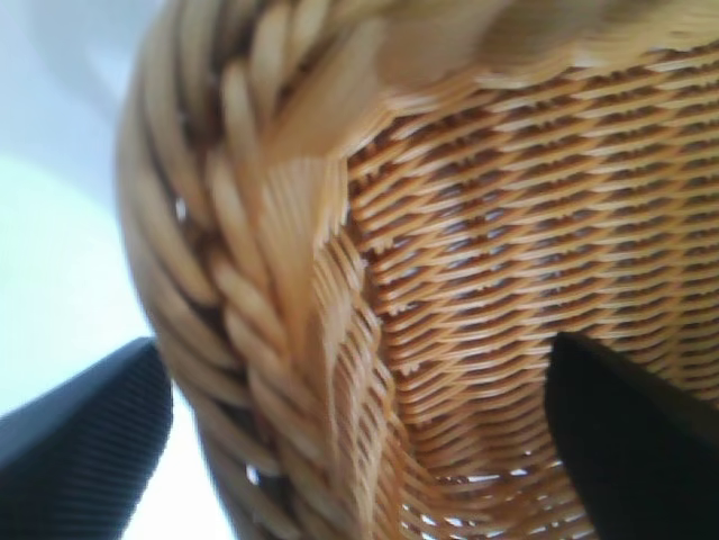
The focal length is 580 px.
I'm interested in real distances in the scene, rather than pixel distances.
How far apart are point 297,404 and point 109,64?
109mm

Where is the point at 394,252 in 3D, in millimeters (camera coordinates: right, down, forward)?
(8, -1, 149)

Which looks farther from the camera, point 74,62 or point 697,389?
point 697,389

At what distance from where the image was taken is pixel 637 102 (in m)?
0.144

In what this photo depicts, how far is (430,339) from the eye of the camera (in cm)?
16.1

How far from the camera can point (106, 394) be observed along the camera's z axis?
0.303ft

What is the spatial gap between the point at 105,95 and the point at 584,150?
122 mm

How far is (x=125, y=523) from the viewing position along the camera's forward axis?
0.100 metres

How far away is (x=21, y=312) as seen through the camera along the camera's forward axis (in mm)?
159

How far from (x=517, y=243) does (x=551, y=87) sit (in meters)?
0.041

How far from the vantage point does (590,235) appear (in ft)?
0.515

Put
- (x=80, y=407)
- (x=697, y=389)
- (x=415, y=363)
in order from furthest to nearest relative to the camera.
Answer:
(x=697, y=389)
(x=415, y=363)
(x=80, y=407)

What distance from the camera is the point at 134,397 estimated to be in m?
0.101

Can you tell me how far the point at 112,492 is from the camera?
0.095 metres

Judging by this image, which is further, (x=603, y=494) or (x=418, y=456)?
(x=418, y=456)

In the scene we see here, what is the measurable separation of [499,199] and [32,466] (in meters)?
0.116

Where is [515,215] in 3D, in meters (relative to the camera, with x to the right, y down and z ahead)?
(0.039, -0.011, 0.151)

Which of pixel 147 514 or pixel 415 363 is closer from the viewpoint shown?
pixel 415 363

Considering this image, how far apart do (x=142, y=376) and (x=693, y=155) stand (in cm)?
14.5

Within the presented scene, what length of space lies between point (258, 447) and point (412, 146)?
0.088m

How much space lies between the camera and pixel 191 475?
185 mm

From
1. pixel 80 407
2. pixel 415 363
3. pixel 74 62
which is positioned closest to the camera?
pixel 80 407

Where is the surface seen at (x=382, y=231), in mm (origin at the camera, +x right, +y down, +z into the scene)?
(4, -6, 146)
